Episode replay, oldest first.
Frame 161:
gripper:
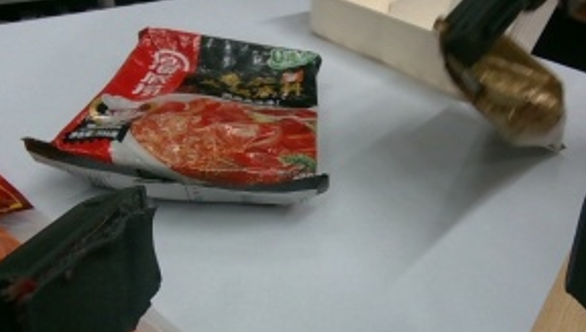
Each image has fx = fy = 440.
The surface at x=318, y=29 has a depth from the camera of 49.7 cm.
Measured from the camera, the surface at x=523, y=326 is 20.4 cm away.
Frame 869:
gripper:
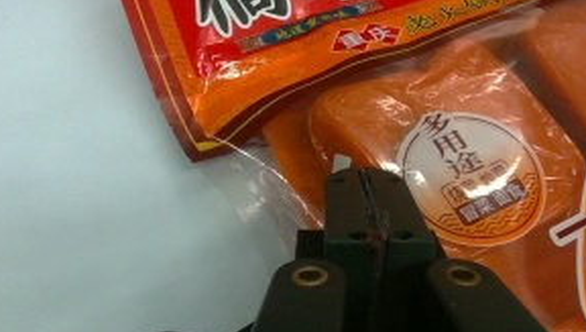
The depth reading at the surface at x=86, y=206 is 11.9 cm.
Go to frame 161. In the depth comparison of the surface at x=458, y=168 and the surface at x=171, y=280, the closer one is the surface at x=171, y=280.
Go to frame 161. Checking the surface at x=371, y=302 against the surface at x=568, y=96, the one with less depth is the surface at x=371, y=302.
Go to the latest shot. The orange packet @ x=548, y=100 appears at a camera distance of 10.2 cm.
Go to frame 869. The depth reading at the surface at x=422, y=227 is 7.6 cm.
